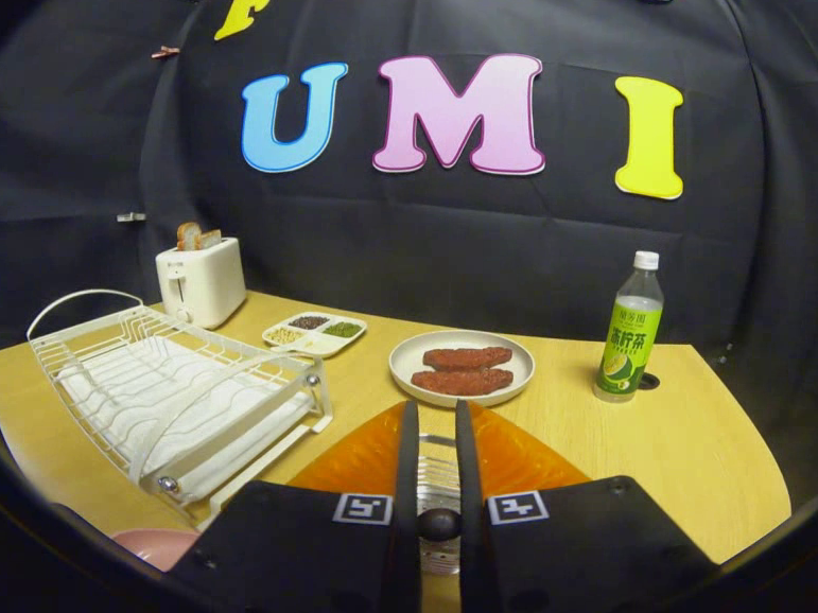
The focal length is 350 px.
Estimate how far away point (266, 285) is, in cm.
79.3
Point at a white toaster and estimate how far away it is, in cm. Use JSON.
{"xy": [197, 280], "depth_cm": 50.0}
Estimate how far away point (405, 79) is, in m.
0.633
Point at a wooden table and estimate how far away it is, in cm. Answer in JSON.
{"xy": [688, 460], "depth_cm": 22.6}
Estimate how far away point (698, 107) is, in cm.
52.7
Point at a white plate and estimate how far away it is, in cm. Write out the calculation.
Location: (410, 362)
Edge pixels: (389, 368), (533, 368)
Size in pixels = 533 - 389 = 144 px
True size ≈ 19.4 cm
Distance = focal length · true size / size in pixels = 350 · 19.4 / 144 = 47.2 cm
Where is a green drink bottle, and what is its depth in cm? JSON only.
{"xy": [629, 333], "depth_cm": 34.5}
